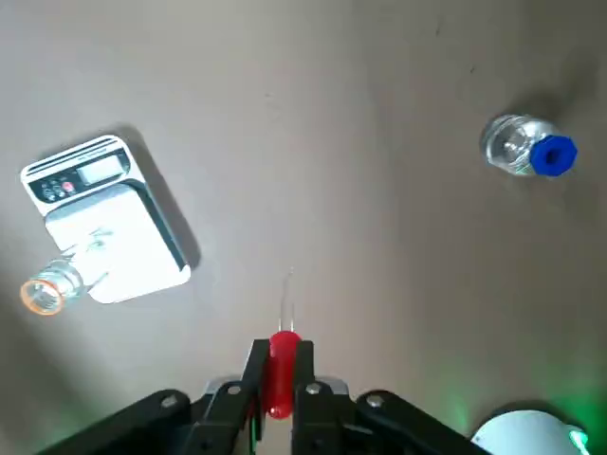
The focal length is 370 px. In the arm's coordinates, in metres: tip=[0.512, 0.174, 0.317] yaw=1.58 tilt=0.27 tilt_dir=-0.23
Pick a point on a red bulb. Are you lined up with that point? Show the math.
Red bulb: at (283, 341)
Going straight down, the gripper lands at: (314, 180)
Gap right in the picture ≈ 0.000 m
Gap up in the picture ≈ 0.013 m (measured parallel to the ground, though from here the point appears below the landing spot)
Picture right, in the arm's axes = (cos(yaw), sin(yaw)) = (cos(1.58), sin(1.58)) = (-0.009, 1.000)
Picture up, in the arm's axes = (-sin(yaw), cos(yaw)) = (-1.000, -0.009)
Move = gap right × picture right + gap up × picture up = 0.000 × (-0.009, 1.000) + 0.013 × (-1.000, -0.009) = (-0.013, 0.000) m
Goal = tip + move = (0.512, 0.174) + (-0.013, 0.000) = (0.499, 0.174) m
Distance to move = √((-0.013)² + 0.000²) = 0.013 m
Lined up (within 0.02 m)? 0.013 < 0.02, so yes
